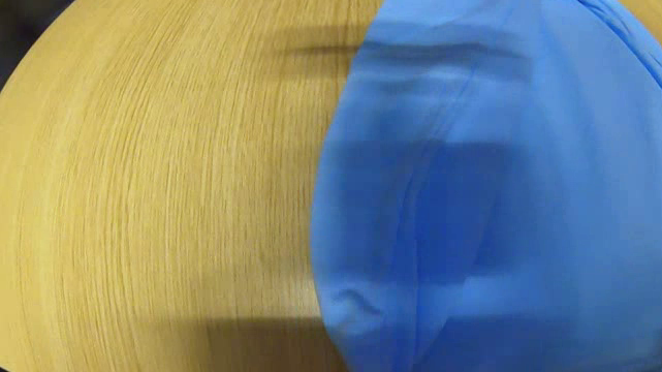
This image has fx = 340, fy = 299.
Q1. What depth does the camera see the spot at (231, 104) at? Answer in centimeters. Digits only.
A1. 16.9

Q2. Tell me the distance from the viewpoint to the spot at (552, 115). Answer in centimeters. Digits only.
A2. 15.1

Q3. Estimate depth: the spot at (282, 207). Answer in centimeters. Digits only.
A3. 14.9

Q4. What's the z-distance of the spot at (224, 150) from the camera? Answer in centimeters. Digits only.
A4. 16.1

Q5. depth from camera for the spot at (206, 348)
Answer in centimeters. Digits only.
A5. 13.2

